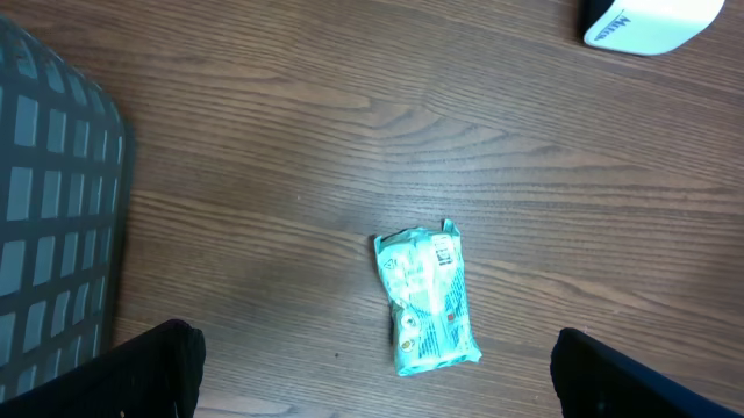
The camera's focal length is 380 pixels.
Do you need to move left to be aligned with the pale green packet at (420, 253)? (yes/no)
no
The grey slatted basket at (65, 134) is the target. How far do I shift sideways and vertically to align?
left: 17.5 centimeters / up: 1.7 centimeters
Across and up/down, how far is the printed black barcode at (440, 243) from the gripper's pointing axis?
right: 5.8 centimeters / down: 9.6 centimeters
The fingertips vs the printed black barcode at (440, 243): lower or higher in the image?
lower
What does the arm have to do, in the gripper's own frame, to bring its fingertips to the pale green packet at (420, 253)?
right: 4.0 centimeters / down: 10.3 centimeters / forward: 20.1 centimeters
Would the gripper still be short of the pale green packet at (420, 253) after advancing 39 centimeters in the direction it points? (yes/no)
no
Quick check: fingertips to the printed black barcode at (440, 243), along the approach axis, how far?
20.9 centimeters
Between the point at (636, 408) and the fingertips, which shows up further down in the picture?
the point at (636, 408)
